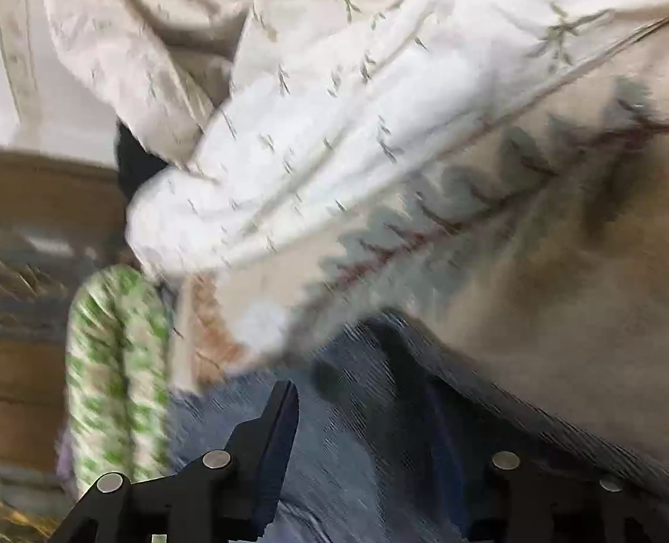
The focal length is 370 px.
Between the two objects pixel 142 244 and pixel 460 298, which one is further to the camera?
pixel 142 244

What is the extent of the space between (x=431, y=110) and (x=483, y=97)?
20 millimetres

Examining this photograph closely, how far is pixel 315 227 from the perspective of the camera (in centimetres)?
19.6

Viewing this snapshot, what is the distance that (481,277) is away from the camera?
11.1 cm

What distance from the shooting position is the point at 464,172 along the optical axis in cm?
12.4

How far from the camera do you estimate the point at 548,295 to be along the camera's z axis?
0.090 metres

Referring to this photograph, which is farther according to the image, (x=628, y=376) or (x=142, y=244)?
(x=142, y=244)

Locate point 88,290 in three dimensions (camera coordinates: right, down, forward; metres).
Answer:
(-0.333, 0.019, 0.415)

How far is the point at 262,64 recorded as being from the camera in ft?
0.691

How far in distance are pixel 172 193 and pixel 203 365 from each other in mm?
172

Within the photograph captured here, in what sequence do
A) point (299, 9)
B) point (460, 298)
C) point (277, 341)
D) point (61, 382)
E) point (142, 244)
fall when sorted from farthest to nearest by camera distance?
point (61, 382), point (142, 244), point (277, 341), point (299, 9), point (460, 298)

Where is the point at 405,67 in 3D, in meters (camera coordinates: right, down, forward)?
(0.025, -0.075, 0.118)

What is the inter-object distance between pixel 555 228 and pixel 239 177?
0.221 meters

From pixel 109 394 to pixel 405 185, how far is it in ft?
1.530

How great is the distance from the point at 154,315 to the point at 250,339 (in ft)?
0.896

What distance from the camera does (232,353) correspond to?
0.280m

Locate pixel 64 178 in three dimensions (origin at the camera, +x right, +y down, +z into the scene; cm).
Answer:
(-84.5, -30.5, 89.3)

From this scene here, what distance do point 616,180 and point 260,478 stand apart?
0.116 meters

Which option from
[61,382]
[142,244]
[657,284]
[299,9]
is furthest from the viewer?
[61,382]

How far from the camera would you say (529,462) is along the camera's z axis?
0.216ft

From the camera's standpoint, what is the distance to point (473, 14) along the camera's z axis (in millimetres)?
89

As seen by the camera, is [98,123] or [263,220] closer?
[263,220]

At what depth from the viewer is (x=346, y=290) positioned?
169 millimetres
